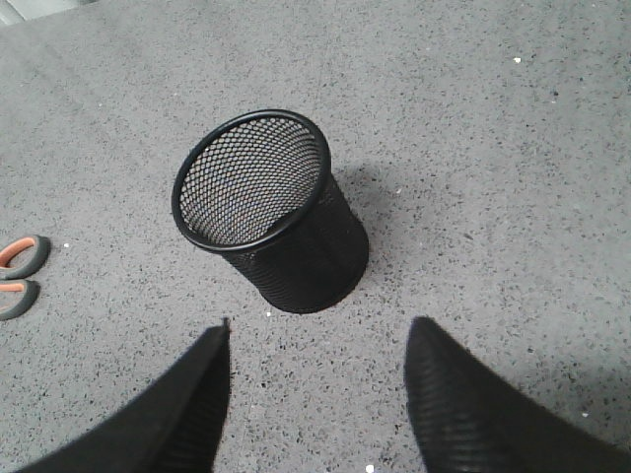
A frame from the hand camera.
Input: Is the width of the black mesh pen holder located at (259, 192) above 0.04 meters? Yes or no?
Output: Yes
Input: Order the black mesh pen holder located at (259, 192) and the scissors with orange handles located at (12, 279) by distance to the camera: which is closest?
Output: The black mesh pen holder
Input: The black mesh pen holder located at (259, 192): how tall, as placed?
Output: 0.094 meters
